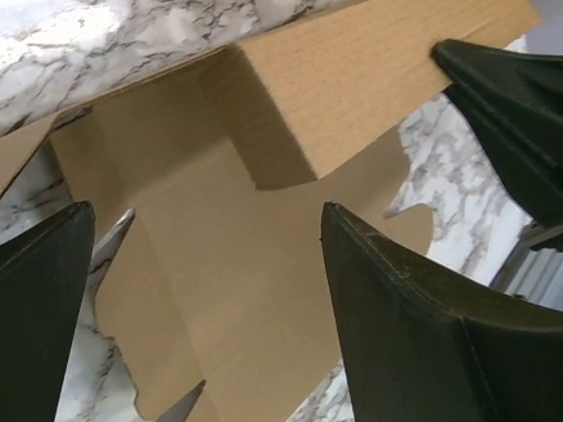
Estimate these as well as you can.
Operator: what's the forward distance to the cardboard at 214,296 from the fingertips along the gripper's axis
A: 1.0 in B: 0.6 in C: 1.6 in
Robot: A: 1.0 in
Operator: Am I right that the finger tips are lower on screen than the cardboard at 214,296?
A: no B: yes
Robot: A: no
